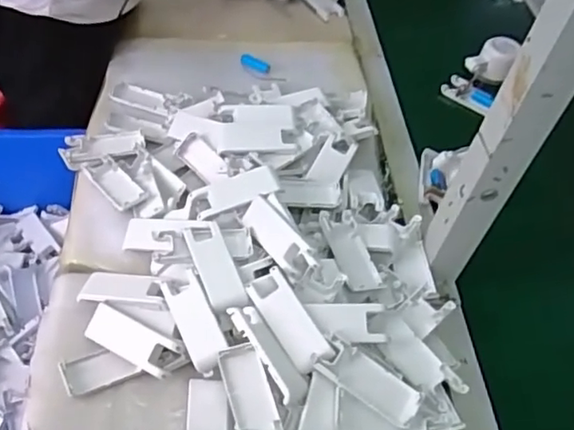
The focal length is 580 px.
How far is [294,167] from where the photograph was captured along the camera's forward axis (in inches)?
28.47

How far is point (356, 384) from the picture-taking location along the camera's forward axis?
1.773 ft

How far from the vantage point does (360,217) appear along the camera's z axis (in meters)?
0.705

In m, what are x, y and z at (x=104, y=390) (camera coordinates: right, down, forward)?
(-0.176, 0.171, 0.540)

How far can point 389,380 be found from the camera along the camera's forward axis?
0.552 meters

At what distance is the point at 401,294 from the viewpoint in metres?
0.637

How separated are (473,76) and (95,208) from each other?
62.2 cm

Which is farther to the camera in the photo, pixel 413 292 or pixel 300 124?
pixel 300 124

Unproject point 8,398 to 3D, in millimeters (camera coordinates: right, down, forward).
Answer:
(-320, 212, 624)

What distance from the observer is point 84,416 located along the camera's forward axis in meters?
0.520

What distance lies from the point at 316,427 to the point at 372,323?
124 mm

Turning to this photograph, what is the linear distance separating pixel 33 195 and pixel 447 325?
64.4 centimetres

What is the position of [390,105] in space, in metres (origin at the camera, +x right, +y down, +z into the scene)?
(0.152, -0.164, 0.931)

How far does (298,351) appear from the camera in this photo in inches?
21.90

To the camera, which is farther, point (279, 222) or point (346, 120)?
point (346, 120)

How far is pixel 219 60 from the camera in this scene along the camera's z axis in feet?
3.100

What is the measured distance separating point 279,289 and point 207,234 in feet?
0.325

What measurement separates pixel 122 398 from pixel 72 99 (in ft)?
2.058

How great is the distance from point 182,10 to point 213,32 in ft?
0.305

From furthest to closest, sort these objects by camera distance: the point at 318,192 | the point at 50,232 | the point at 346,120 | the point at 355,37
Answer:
the point at 355,37 > the point at 50,232 > the point at 346,120 > the point at 318,192

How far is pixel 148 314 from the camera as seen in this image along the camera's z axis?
22.51 inches

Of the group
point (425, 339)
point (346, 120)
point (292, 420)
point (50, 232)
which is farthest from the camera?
point (50, 232)

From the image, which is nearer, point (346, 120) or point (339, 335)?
point (339, 335)
